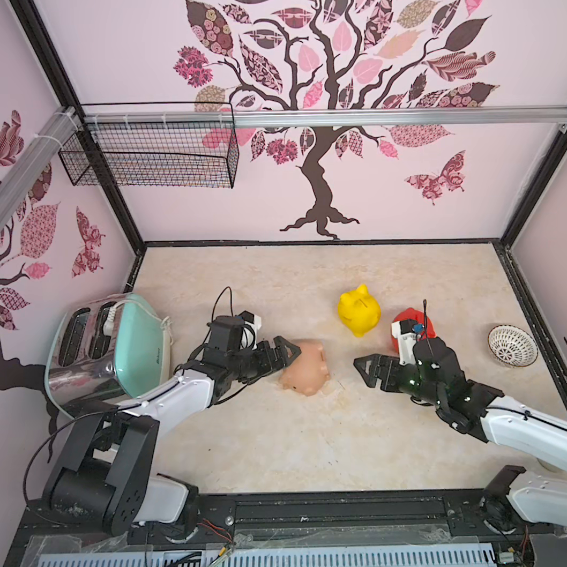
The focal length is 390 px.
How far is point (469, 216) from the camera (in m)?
1.234
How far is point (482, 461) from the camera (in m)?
0.827
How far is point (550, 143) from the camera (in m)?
1.025
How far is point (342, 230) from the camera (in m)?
1.245
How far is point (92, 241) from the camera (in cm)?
102.8
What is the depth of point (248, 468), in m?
0.817
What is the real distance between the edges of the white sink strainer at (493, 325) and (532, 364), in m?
0.122
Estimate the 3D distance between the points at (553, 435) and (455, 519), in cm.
35.0
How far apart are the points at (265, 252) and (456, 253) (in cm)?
60.0
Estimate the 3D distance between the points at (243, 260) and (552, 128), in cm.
91.8
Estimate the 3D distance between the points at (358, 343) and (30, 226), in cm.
77.8
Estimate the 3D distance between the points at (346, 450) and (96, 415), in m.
0.550
